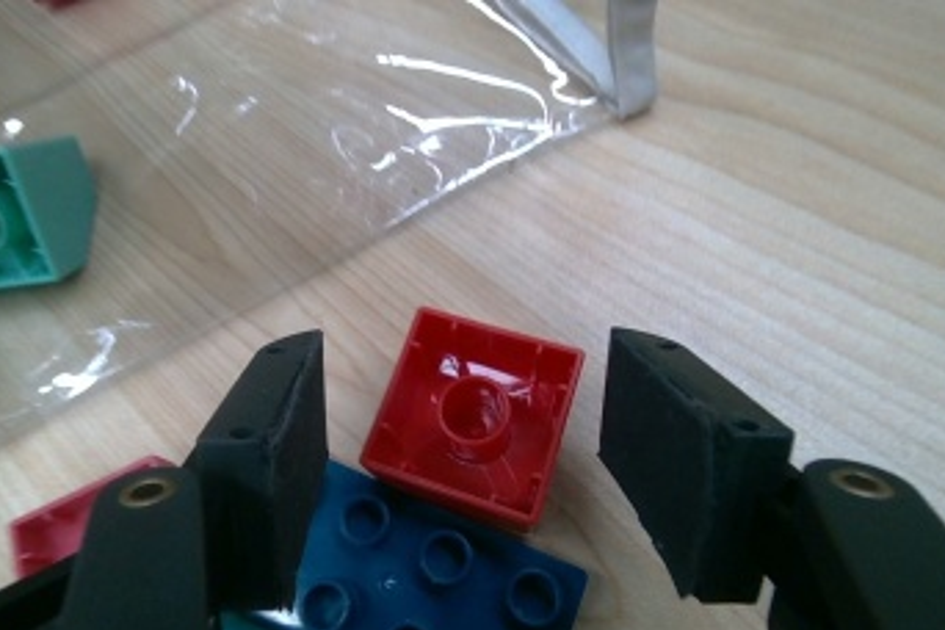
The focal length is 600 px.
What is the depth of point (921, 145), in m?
0.138
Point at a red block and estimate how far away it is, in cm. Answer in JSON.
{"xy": [468, 429], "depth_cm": 11.0}
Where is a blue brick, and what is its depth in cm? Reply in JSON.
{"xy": [426, 587], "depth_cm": 10.6}
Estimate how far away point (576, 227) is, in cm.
14.2
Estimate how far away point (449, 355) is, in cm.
11.5
